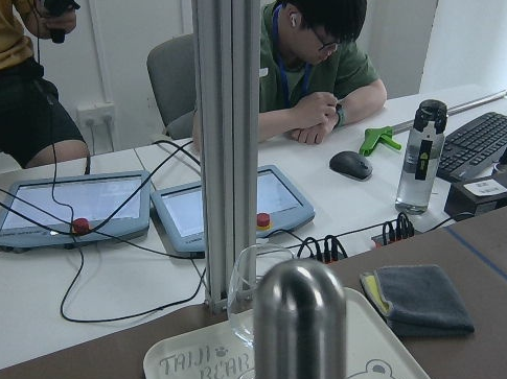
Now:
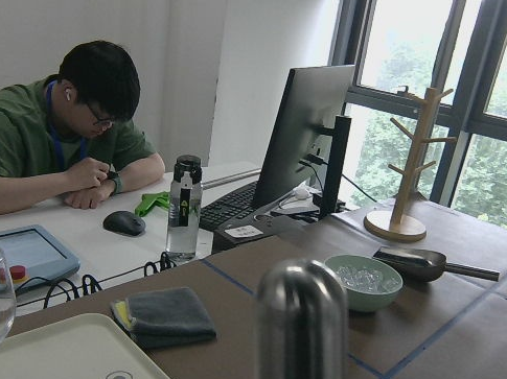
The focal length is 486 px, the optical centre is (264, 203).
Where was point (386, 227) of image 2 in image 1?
out of view
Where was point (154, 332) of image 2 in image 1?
[409, 320]
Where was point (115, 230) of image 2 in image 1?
[342, 171]
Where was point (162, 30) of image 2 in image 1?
out of view
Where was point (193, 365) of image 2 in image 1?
[452, 365]
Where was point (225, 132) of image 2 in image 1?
[445, 41]
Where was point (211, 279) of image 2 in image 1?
[460, 255]
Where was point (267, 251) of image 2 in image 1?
out of view
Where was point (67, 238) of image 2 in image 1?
[297, 178]
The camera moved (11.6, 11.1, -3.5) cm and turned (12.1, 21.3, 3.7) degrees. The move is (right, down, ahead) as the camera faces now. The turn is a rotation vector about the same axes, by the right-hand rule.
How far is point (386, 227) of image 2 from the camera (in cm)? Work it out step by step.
Same point in image 1: out of view, so can't triangulate
Depth by eye ≈ 116.7 cm
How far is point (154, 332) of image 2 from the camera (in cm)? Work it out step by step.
Same point in image 1: (409, 320)
Lens distortion: small
With the camera's turn undone = (409, 320) rotated by (-12.1, -21.3, -3.7) degrees = (238, 425)
Disparity in y = 425 − 332 = 93 px
Pixels from centre = 425 − 203 = 222 px
Depth = (focal length × move down − pixels from centre × move ahead) ÷ disparity = (486 × 11.1 − 222 × (-3.5)) ÷ 93 = (5394.6 − (-777)) ÷ 93 = 6171.6 ÷ 93 = 66.4 cm
